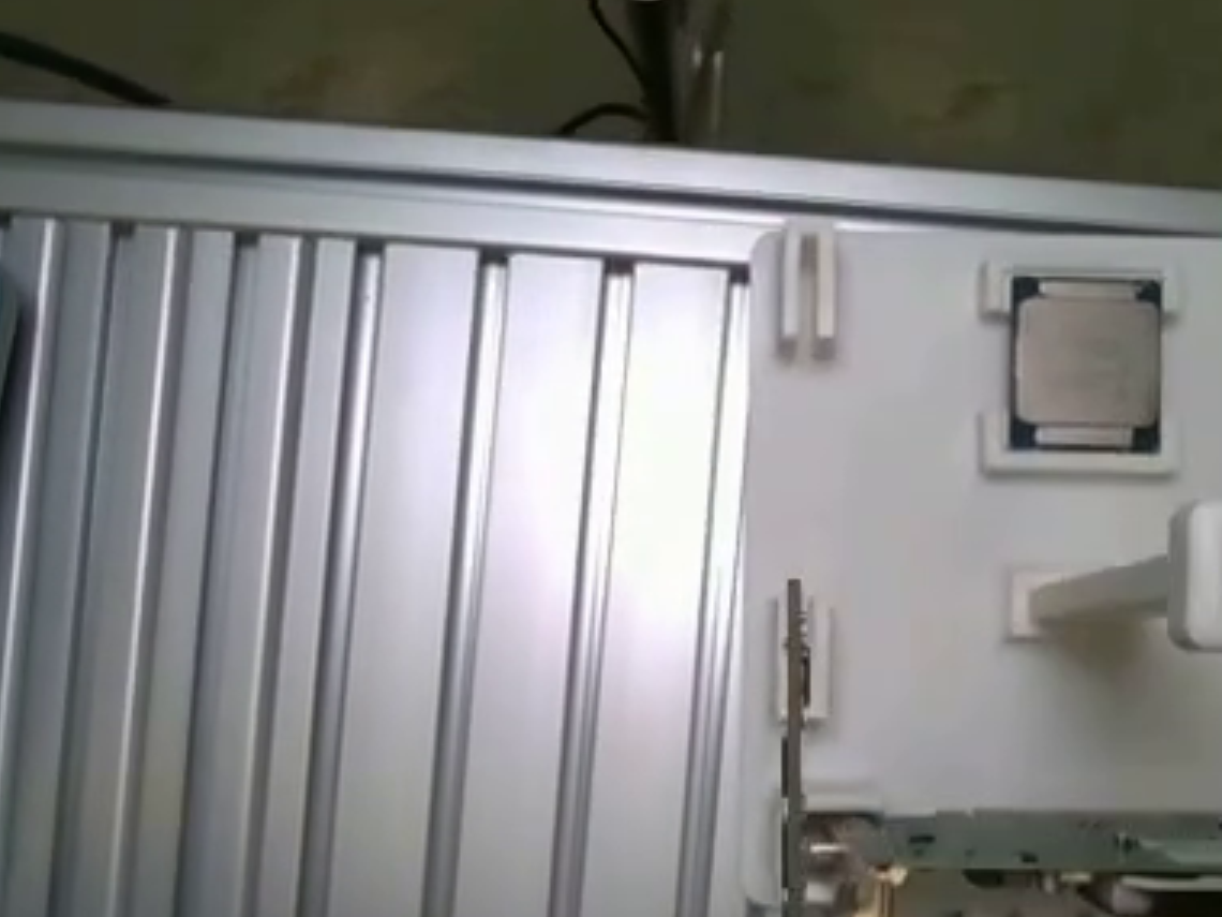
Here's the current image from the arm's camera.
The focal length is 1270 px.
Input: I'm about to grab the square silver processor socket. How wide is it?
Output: Approximately 0.043m.
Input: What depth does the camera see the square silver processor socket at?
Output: Approximately 0.371m.
